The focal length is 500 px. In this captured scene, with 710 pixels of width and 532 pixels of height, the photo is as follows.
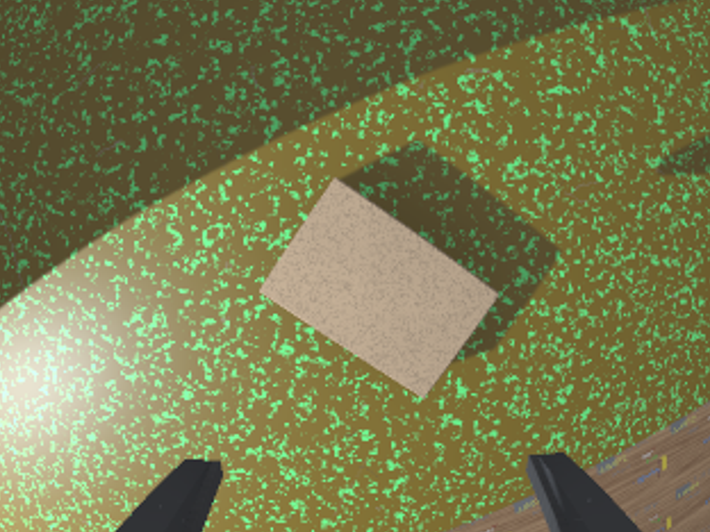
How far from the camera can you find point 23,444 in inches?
9.78

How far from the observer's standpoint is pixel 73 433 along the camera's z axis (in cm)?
24.9

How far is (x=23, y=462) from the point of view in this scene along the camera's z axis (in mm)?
250

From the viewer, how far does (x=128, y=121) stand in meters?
0.232

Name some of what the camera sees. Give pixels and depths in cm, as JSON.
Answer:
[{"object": "box", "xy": [378, 289], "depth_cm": 21.2}]

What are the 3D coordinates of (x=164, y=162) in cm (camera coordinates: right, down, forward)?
(-9.5, -5.3, 23.5)

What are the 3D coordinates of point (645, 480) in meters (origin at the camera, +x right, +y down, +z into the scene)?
(0.941, 0.669, 1.303)

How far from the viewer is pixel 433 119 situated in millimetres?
238

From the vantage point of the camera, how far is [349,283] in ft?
0.692

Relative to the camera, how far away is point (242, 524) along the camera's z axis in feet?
0.850

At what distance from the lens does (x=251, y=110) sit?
23.4 cm
